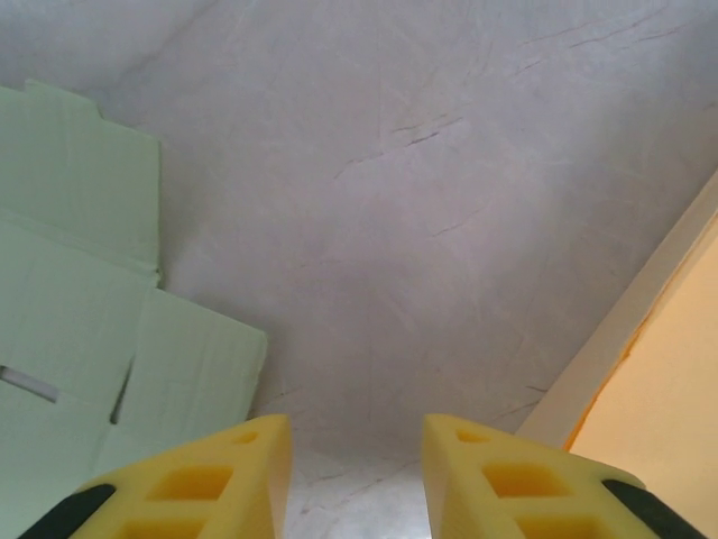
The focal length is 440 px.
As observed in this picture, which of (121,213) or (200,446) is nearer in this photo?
(200,446)

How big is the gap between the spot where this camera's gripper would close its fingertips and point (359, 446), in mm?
33

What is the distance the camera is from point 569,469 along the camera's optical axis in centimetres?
6.6

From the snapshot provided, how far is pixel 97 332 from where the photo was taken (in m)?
0.129

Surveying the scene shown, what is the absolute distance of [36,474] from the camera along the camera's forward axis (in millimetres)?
128

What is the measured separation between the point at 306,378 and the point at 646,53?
0.133 metres

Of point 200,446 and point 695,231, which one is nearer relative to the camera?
point 200,446

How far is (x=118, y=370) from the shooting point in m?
0.128

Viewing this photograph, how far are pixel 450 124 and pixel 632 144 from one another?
51 mm

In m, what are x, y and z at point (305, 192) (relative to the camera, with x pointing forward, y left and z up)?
(0.128, 0.014, 0.023)

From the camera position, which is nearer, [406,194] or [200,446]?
[200,446]

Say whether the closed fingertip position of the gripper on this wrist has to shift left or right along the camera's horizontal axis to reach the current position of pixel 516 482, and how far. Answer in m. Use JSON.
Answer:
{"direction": "right", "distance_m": 0.026}

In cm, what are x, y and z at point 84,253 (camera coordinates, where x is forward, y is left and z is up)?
(13.1, 8.0, 0.5)

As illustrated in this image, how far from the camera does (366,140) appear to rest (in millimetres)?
128

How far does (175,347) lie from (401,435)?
0.224 feet

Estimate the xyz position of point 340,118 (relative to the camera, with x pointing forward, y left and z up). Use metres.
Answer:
(0.128, 0.004, 0.044)

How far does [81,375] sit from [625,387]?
0.501 feet

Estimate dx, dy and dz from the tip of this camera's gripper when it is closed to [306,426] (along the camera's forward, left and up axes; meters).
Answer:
(0.031, 0.014, -0.008)

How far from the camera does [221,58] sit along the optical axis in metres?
0.132

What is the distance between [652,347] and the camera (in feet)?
0.380

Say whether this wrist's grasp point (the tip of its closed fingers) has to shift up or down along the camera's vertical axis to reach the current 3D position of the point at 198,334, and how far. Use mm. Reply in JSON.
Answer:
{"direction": "up", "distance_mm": 18}

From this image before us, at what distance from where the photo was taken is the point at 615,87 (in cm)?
12.4

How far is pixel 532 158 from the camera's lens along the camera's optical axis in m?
0.124

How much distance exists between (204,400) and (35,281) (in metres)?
0.063
